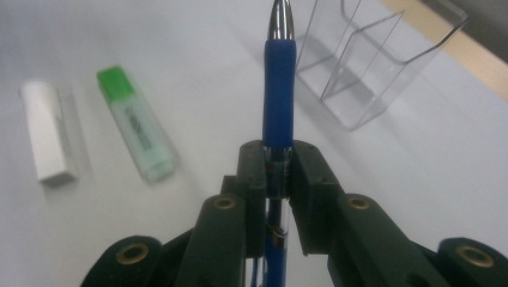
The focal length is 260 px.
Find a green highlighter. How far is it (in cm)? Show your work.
Pixel: (145, 139)
Opposite edges: (120, 129), (152, 115)
Apparent span = sqrt((152 - 120)^2 + (129 - 115)^2) = 35 px
True span: about 2.8 cm
Depth = focal length * true span / apparent span = 260 * 2.8 / 35 = 20.8 cm
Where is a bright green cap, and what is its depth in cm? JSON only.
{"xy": [115, 85], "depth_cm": 23.1}
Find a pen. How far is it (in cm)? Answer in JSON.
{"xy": [279, 44], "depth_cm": 7.6}
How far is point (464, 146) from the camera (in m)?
0.249
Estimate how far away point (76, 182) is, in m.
0.199
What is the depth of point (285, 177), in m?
0.091
